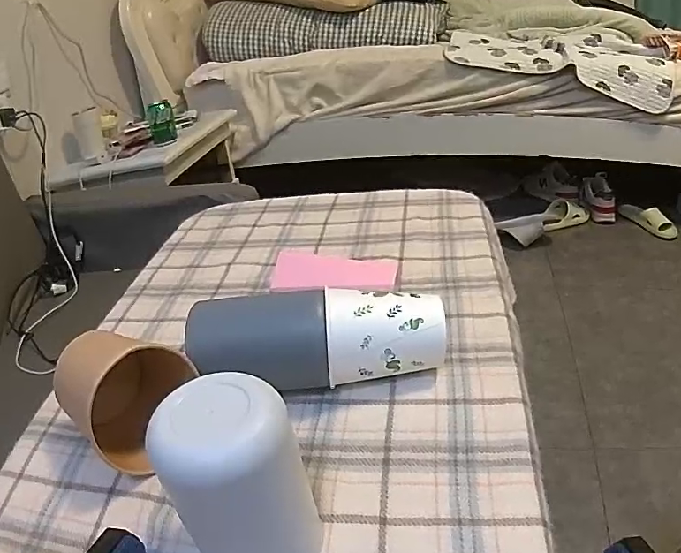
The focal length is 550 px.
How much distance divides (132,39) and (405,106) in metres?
0.911

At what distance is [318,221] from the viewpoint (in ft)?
2.191

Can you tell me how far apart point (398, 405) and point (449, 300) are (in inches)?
5.52

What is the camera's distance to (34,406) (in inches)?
29.53

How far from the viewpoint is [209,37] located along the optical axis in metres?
1.824

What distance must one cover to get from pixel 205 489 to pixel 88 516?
0.159 metres

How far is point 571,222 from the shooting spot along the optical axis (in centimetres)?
170.3

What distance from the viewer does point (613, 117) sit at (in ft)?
4.892

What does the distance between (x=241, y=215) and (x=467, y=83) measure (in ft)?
3.653

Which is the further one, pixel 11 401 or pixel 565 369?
pixel 565 369

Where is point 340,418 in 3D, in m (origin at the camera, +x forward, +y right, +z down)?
(0.364, 0.000, 0.097)

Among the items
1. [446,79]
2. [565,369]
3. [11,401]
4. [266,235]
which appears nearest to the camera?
[266,235]

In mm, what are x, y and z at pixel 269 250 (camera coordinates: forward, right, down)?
(614, -79, -30)

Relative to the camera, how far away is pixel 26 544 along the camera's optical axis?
0.950ft

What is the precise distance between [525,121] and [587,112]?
19.8 cm

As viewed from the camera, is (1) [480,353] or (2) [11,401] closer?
(1) [480,353]

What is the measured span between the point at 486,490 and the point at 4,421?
0.766 meters

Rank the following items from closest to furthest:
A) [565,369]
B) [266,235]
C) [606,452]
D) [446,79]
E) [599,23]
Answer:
[266,235], [606,452], [565,369], [446,79], [599,23]

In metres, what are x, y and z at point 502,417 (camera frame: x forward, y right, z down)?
(0.343, 0.108, 0.092)

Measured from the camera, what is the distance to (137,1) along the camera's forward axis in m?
1.571

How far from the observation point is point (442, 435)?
336mm

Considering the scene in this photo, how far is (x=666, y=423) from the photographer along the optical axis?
935 millimetres

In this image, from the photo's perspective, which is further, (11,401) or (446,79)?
(446,79)
